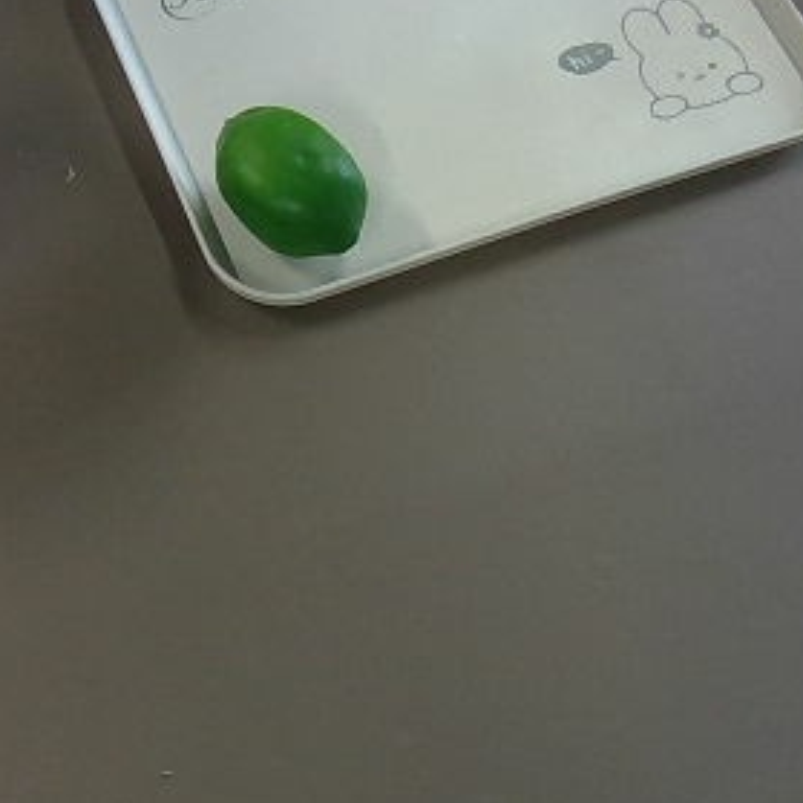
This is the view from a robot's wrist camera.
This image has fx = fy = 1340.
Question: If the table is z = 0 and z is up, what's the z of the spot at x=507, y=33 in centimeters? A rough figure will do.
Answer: 0

